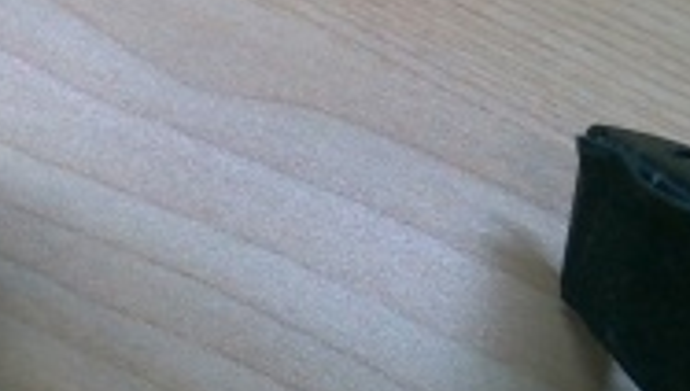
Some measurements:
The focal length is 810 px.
Input: dist pixel (562, 385) to pixel (64, 223) (mm)? Number only.
Output: 67
Input: pixel (562, 385) or pixel (577, 9) nearer to camera
Output: pixel (562, 385)
Input: Let me know the depth of pixel (79, 171). Answer in mm. Number only.
Output: 108
Input: Under 40 mm from the camera, pixel (584, 263)?
Output: Nope
Input: How far off is pixel (64, 223) from whoever took this picture (mm)? Number only.
Output: 104
